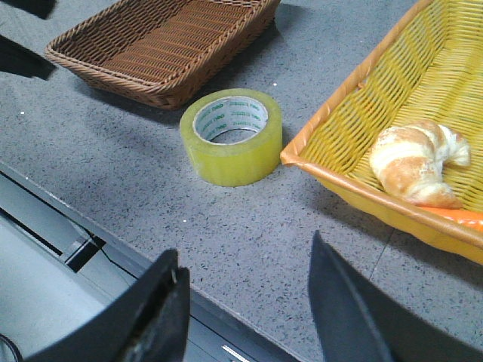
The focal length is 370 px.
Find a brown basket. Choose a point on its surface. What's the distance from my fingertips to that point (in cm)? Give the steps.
Where the fingertips would meet: at (248, 274), depth ≈ 11.7 cm
Brown basket: at (149, 52), depth ≈ 59.0 cm
Forward = object depth - fingertip depth = 59.0 - 11.7 = 47.3 cm
Right of the fingertips ≈ -14.4 cm
Down from the fingertips ≈ -22.1 cm
Total distance = sqrt(forward^2 + right^2 + down^2) = sqrt(47.3^2 + (-14.4)^2 + (-22.1)^2) = 54.2 cm
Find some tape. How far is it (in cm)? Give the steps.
Location: (237, 164)
Edge pixels: (182, 137), (281, 137)
Size in pixels = 281 - 182 = 99 px
True size ≈ 10.4 cm
Distance = focal length * true size / size in pixels = 370 * 10.4 / 99 = 38.9 cm
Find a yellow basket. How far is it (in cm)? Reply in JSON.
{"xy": [423, 73], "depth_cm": 46.8}
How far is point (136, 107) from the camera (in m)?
0.516
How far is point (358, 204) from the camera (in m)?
0.314
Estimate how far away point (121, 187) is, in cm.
41.9
